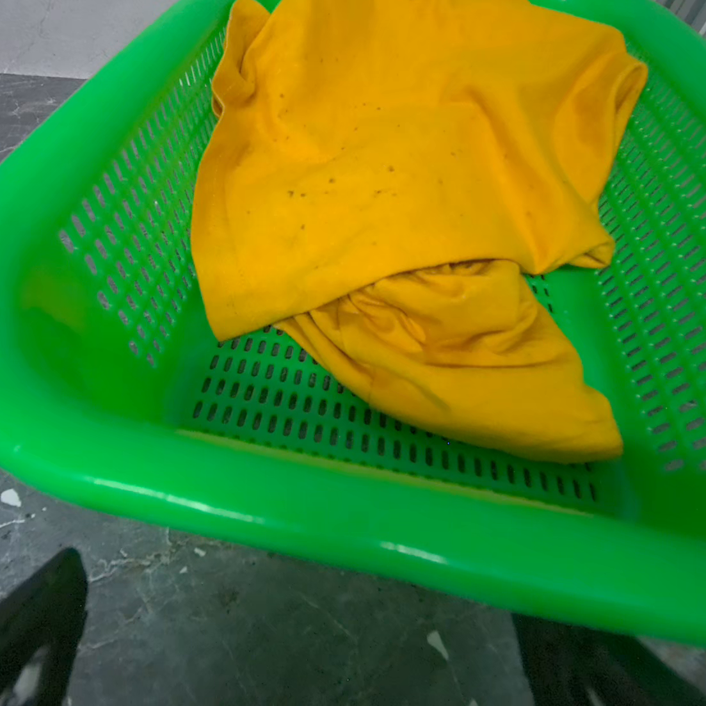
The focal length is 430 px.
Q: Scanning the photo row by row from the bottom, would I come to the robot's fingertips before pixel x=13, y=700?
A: no
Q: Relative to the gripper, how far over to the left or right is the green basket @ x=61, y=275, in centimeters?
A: 6.9 centimeters left
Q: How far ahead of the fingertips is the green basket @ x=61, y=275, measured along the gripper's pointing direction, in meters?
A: 0.047 meters
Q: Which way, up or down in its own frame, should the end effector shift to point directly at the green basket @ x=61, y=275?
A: up
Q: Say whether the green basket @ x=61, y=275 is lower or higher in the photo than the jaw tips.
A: higher
